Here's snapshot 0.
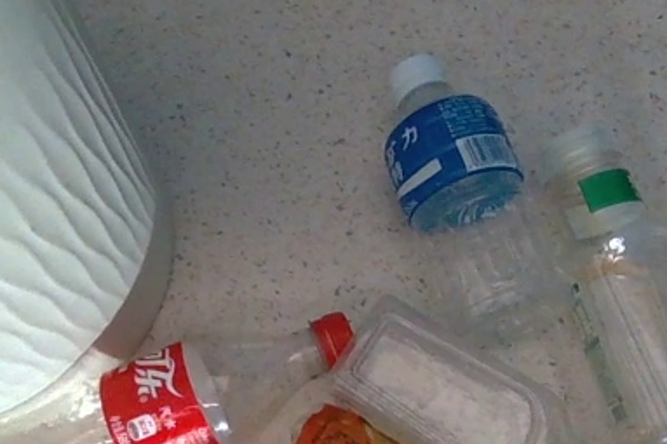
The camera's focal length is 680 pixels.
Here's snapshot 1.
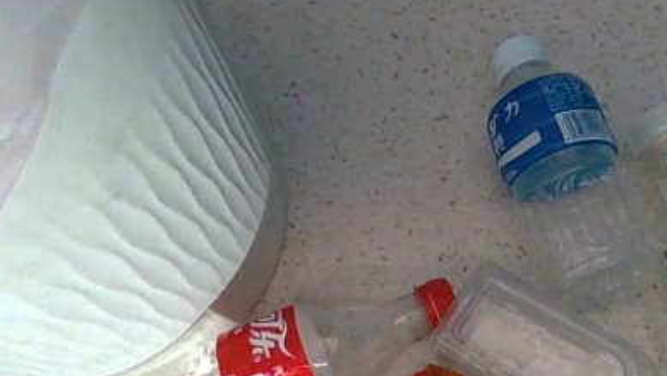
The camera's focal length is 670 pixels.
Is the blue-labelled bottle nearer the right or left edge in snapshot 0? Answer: Right
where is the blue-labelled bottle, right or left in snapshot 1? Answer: Right
